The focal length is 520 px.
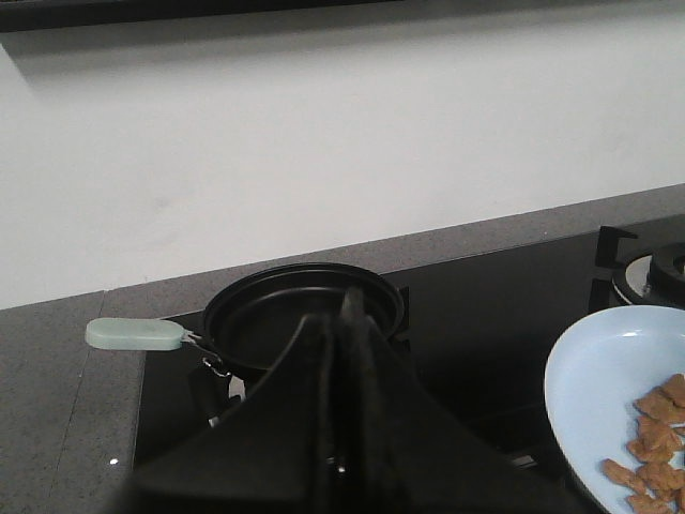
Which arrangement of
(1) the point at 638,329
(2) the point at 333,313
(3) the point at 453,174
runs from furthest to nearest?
(3) the point at 453,174 > (2) the point at 333,313 > (1) the point at 638,329

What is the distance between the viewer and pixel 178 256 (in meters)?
0.68

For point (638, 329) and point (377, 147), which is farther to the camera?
point (377, 147)

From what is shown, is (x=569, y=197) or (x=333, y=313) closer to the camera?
(x=333, y=313)

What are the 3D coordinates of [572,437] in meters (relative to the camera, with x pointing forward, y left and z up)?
(0.342, -0.148, -0.132)

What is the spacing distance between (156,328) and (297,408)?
333mm

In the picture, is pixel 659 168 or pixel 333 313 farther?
pixel 659 168

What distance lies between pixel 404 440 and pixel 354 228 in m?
0.67

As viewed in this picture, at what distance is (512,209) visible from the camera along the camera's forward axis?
31.26 inches

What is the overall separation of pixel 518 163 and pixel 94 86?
556 mm

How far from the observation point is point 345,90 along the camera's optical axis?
25.24 inches

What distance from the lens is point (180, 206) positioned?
647 mm

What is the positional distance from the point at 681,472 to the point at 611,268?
34.0 centimetres

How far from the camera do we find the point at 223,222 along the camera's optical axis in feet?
2.20

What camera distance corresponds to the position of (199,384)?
1.336 feet

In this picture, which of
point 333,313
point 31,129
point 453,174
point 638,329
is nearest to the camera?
point 638,329

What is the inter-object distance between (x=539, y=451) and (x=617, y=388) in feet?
0.25

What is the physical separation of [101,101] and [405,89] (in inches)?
13.90

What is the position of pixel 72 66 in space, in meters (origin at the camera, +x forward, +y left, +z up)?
(0.546, 0.280, 0.172)

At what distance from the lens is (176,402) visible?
472 millimetres

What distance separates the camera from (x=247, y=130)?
2.065ft

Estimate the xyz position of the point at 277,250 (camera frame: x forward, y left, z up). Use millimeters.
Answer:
(711, 89, -23)

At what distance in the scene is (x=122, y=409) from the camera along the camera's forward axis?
1.550ft
